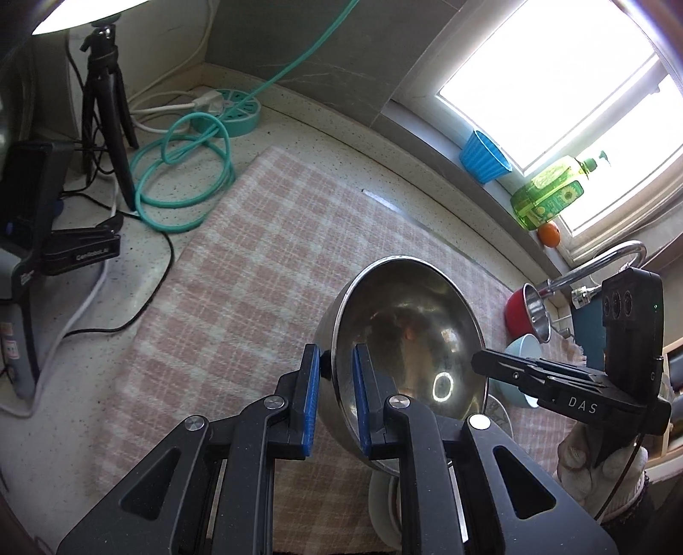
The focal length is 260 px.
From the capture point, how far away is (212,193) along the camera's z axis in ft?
0.911

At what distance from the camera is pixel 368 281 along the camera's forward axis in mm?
167

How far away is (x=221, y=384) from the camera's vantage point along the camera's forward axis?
0.608ft

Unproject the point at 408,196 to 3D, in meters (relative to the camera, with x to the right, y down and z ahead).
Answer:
(0.131, -0.160, 0.448)

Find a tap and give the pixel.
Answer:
(597, 264)

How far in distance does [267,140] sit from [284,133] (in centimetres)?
3.9

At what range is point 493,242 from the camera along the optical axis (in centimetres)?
52.3

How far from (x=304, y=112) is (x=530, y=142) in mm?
520

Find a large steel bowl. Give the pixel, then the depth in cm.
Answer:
(410, 337), 18.9 cm

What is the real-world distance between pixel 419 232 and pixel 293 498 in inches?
14.44

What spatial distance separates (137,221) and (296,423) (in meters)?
0.283

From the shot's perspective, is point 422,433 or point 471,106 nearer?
point 422,433

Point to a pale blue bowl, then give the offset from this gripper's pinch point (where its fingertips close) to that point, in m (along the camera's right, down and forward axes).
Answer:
[526, 347], offset (0.286, 0.062, 0.182)

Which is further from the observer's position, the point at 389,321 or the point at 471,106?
the point at 471,106

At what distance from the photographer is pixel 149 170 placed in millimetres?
226

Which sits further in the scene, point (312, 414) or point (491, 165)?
point (491, 165)

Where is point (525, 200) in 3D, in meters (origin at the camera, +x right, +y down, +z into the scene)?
(0.420, -0.185, 0.453)

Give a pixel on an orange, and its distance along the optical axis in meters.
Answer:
[548,234], 0.489 meters

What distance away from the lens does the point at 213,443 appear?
0.063 meters

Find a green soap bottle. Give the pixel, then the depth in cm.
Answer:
[550, 196], 39.5 cm

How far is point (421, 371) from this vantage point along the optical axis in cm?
18.4

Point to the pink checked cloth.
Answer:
(256, 273)

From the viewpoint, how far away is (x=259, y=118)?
0.351m
